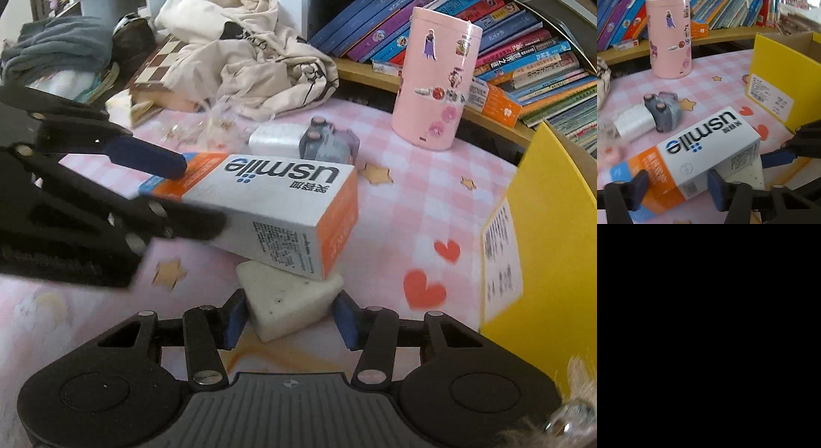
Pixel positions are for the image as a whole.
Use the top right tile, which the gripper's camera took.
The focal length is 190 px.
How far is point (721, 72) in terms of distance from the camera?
416mm

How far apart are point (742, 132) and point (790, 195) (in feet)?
0.311

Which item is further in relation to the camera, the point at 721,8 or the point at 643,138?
the point at 721,8

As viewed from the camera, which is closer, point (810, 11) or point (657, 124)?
point (657, 124)

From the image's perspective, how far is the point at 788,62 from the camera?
251 millimetres

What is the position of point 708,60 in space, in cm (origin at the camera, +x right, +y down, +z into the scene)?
(0.0, -12.5, 45.8)

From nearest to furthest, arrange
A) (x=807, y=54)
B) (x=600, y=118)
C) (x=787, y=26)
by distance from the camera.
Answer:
1. (x=600, y=118)
2. (x=807, y=54)
3. (x=787, y=26)

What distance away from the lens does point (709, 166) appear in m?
0.155

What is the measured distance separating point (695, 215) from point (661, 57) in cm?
28.5

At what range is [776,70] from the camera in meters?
0.275

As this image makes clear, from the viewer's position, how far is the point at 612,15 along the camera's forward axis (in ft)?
1.208

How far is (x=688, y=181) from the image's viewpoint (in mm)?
148

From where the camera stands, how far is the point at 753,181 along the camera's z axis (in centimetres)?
17.9

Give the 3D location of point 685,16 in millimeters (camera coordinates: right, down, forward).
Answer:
(-37, -174, 316)

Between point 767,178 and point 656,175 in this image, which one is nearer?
point 656,175

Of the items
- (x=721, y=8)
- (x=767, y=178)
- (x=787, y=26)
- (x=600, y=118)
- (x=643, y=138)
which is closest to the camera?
(x=767, y=178)

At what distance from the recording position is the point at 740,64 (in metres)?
0.459

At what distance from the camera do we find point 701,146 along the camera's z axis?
0.558ft

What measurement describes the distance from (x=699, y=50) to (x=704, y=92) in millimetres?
213

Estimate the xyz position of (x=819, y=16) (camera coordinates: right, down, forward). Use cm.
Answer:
(49.8, -41.7, 65.9)

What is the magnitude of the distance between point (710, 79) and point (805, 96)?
0.654 feet

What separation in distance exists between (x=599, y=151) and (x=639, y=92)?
162mm

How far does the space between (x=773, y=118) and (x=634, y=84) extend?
0.269 meters
